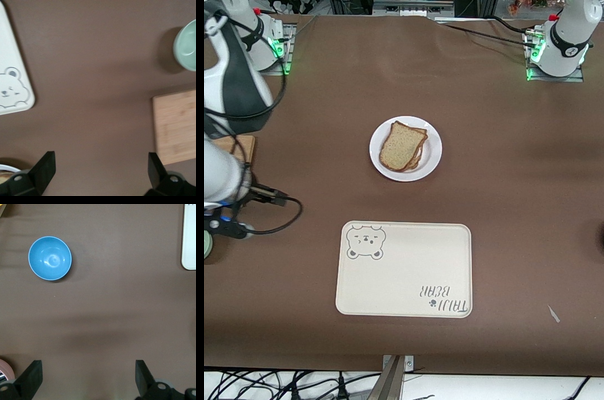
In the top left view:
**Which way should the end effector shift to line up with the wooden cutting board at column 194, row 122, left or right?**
right

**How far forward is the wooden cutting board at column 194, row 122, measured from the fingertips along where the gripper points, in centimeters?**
31.5 cm

